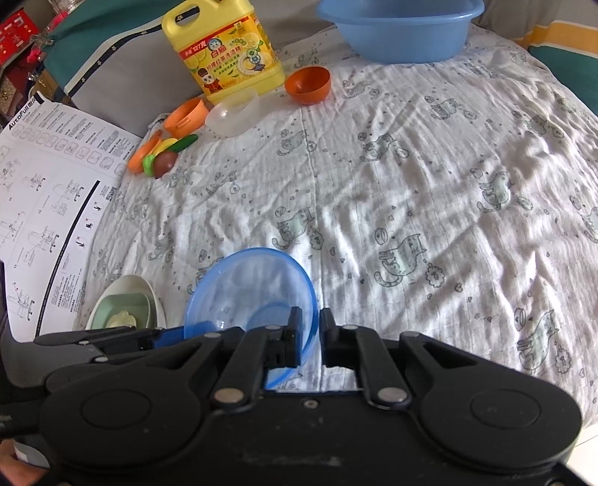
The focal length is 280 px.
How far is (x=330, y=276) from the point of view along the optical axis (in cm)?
21.6

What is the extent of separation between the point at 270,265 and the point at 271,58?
0.389 m

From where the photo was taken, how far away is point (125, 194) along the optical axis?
0.457 meters

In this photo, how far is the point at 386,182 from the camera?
0.242 meters

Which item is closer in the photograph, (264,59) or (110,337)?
(110,337)

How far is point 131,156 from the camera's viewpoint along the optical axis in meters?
0.607

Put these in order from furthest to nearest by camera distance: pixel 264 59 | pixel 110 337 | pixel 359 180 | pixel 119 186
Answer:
pixel 119 186
pixel 264 59
pixel 359 180
pixel 110 337

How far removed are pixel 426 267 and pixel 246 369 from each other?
6.41 inches

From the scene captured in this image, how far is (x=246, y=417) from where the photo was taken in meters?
0.049

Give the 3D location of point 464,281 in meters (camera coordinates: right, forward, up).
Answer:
(0.109, 0.173, -0.025)

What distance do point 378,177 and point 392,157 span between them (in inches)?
1.16

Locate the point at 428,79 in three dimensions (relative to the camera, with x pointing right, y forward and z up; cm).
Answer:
(16.1, 30.1, 22.7)

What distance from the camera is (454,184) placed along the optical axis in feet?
0.698

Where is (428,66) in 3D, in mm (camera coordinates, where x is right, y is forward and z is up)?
(171, 312, 259)

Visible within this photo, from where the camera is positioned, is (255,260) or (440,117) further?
(440,117)

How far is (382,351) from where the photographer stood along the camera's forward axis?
78mm

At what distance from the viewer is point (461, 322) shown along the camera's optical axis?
162 mm

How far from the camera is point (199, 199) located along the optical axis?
0.333 m

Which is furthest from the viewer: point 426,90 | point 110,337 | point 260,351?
point 426,90

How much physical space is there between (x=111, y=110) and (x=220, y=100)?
1.436ft

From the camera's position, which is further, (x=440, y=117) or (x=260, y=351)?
(x=440, y=117)

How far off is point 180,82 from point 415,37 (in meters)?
0.531

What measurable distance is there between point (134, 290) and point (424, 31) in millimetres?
483
